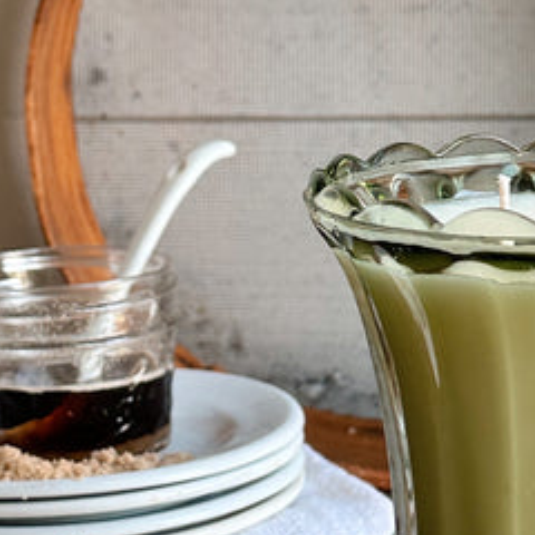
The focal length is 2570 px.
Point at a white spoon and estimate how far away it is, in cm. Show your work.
Pixel: (157, 228)
Opposite edges: (81, 382), (208, 141)
Size in the image = √((208 − 81)² + (382 − 141)²) = 272 px
Real size ≈ 8.3 cm
Distance = focal length × real size ÷ size in the image = 2570 × 8.3 ÷ 272 = 78.4 cm
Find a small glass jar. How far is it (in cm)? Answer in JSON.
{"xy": [63, 351], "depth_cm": 75.6}
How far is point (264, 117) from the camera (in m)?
0.865
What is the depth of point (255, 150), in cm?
86.8
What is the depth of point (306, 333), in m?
0.883
